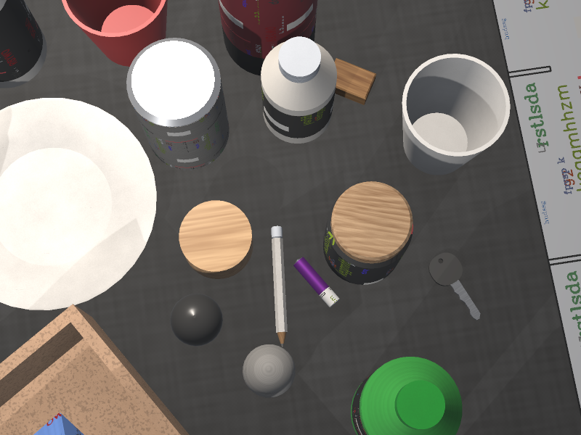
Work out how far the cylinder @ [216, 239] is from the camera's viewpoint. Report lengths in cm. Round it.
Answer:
about 78 cm
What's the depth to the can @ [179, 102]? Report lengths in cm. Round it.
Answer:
about 71 cm
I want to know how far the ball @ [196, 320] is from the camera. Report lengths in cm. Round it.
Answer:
about 76 cm
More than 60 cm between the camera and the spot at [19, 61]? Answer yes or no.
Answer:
yes
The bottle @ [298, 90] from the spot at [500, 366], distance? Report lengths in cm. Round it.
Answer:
about 27 cm
